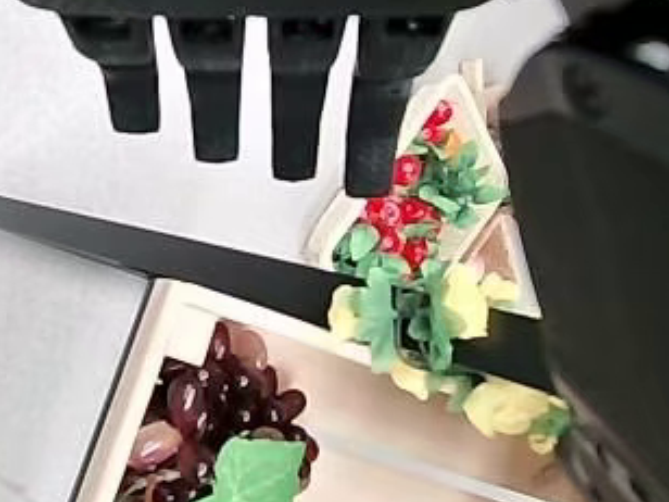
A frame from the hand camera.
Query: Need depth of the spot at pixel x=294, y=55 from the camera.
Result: 11.4 cm.
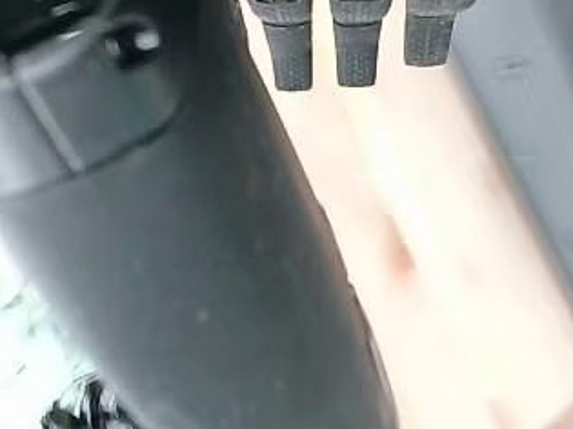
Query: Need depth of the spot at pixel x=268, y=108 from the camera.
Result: 6.6 cm.
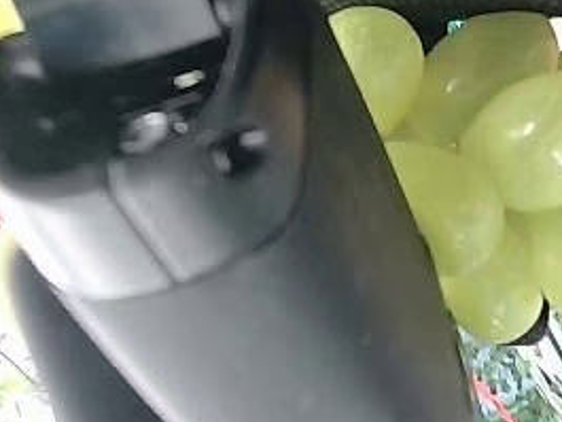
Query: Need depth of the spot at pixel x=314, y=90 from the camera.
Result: 6.1 cm.
